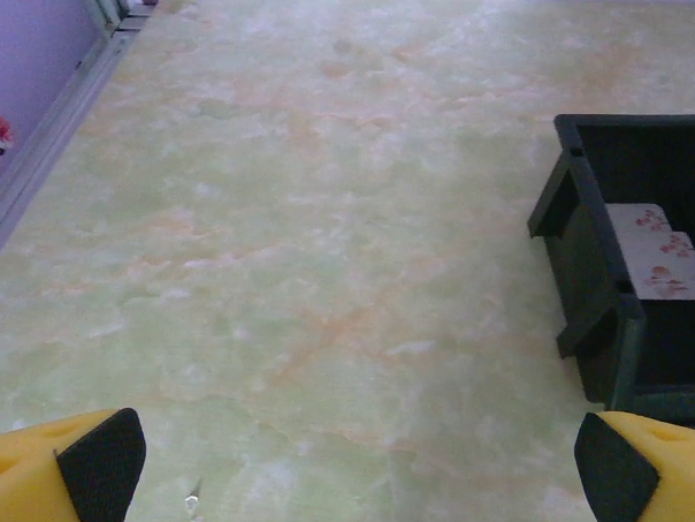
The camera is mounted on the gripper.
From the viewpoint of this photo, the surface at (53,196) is 14.1 inches away.
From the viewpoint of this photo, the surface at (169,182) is 14.2 inches away.
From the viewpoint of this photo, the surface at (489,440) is 9.6 inches away.
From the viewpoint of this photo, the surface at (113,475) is 3.3 inches away.
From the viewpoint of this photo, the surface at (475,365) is 10.6 inches away.
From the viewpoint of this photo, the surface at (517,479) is 9.2 inches away.
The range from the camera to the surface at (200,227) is 13.2 inches.
